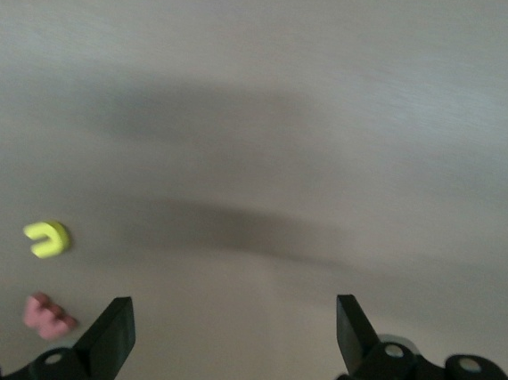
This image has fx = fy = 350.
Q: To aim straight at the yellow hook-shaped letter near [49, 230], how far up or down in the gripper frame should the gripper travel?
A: up by 0.4 inches
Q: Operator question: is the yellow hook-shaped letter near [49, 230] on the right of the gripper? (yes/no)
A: no
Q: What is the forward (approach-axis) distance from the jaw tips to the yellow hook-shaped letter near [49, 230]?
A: 3.3 inches
